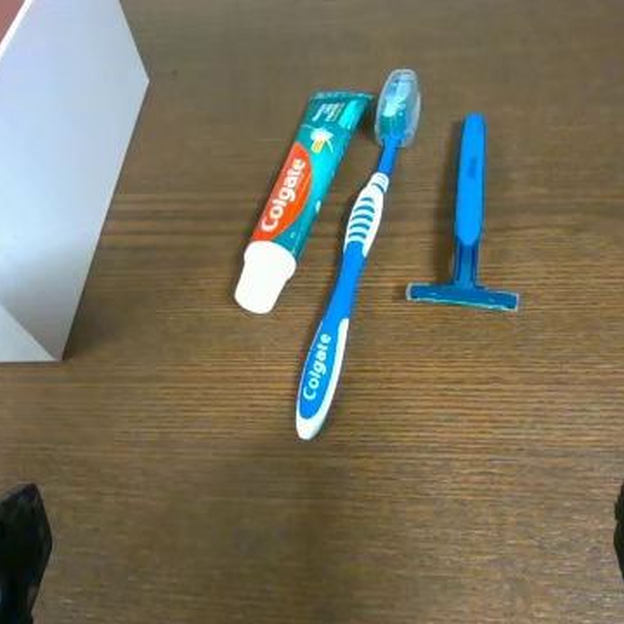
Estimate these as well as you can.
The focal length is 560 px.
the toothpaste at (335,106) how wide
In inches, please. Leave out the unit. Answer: 0.8
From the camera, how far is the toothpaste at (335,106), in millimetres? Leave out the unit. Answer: 290
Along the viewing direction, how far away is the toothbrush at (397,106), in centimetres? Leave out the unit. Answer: 27.0
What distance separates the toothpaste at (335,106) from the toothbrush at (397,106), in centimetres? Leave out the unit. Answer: 3.6
